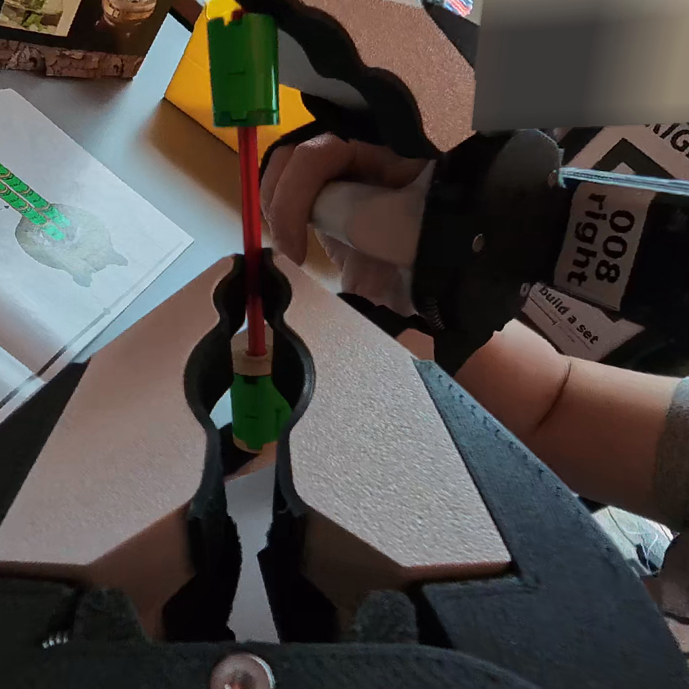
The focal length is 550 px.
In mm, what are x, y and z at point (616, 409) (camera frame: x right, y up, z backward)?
(183, -43, -422)

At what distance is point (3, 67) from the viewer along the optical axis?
1.191 feet

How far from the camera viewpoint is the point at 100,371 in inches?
3.49

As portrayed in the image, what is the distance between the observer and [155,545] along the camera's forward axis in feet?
0.219

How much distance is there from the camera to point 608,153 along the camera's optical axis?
26.33 inches

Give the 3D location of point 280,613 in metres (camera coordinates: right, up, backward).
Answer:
(-0.033, -0.125, -0.262)

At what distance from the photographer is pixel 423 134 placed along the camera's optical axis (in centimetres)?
15.3

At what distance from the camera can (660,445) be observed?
406mm

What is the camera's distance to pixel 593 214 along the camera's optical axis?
20.2 cm

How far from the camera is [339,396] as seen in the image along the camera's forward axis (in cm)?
9.0

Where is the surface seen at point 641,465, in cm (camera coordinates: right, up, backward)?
(19.2, -7.9, -41.2)

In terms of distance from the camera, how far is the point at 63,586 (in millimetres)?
60
